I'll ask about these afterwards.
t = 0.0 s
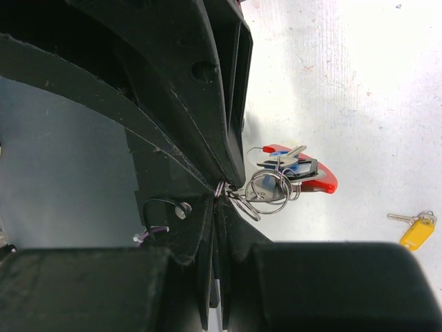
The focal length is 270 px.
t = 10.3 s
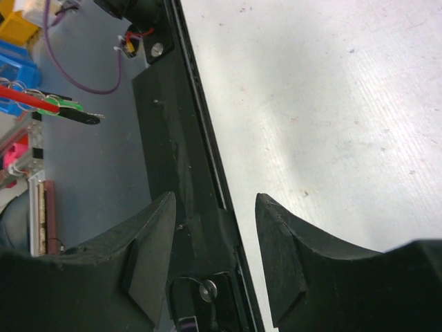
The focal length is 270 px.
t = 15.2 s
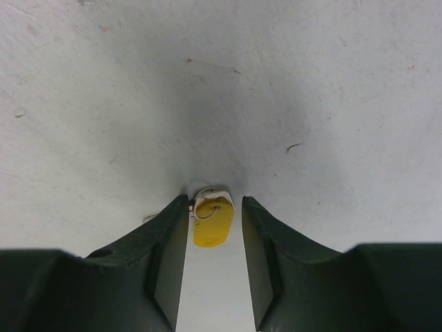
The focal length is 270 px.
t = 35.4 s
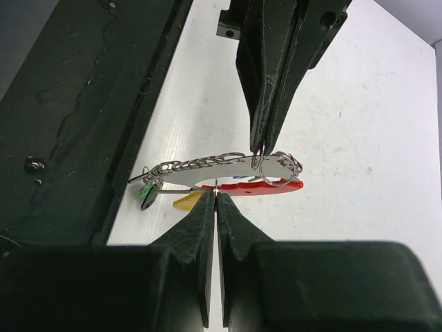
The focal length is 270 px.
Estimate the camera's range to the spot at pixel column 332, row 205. In camera coordinates, the spot at pixel column 332, row 205 has a depth of 486 mm.
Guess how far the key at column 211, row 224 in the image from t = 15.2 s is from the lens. Seen from the camera, the key at column 211, row 224 in the image from t = 15.2 s lies at a depth of 160 mm.
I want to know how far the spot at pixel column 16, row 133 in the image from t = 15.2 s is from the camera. As far as I can tell, the spot at pixel column 16, row 133 in the image from t = 15.2 s is 107 mm from the camera.
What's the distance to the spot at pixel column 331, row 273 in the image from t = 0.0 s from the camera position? The picture puts the spot at pixel column 331, row 273 in the image from t = 0.0 s at a depth of 31 mm.
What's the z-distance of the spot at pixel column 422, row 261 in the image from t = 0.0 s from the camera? The distance between the lens and the spot at pixel column 422, row 261 in the image from t = 0.0 s is 351 mm.
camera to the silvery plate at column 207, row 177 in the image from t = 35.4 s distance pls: The scene depth at the silvery plate at column 207, row 177 in the image from t = 35.4 s is 217 mm.
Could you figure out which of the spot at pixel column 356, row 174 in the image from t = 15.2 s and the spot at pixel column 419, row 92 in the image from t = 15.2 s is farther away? In terms of distance to the camera, between the spot at pixel column 356, row 174 in the image from t = 15.2 s and the spot at pixel column 419, row 92 in the image from t = 15.2 s the larger belongs to the spot at pixel column 356, row 174 in the image from t = 15.2 s.
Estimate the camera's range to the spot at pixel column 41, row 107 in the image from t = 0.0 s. The spot at pixel column 41, row 107 in the image from t = 0.0 s appears at a camera distance of 481 mm.
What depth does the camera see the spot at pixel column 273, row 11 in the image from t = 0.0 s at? Looking through the camera, the spot at pixel column 273, row 11 in the image from t = 0.0 s is about 331 mm away.
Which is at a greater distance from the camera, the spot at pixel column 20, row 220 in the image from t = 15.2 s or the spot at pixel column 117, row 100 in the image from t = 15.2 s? Between the spot at pixel column 20, row 220 in the image from t = 15.2 s and the spot at pixel column 117, row 100 in the image from t = 15.2 s, the greater distance from the camera belongs to the spot at pixel column 20, row 220 in the image from t = 15.2 s.
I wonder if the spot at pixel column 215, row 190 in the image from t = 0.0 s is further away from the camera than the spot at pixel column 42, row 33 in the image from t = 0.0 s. Yes
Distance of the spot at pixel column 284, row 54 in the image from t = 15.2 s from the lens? The distance from the camera to the spot at pixel column 284, row 54 in the image from t = 15.2 s is 100 mm.
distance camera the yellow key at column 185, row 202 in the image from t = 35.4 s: The camera sees the yellow key at column 185, row 202 in the image from t = 35.4 s at a depth of 332 mm.
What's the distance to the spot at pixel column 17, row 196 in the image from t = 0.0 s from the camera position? The spot at pixel column 17, row 196 in the image from t = 0.0 s lies at roughly 560 mm from the camera.
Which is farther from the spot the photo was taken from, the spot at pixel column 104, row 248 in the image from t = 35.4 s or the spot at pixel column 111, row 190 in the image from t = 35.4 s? Of the spot at pixel column 104, row 248 in the image from t = 35.4 s and the spot at pixel column 111, row 190 in the image from t = 35.4 s, the more distant from the viewpoint is the spot at pixel column 111, row 190 in the image from t = 35.4 s.
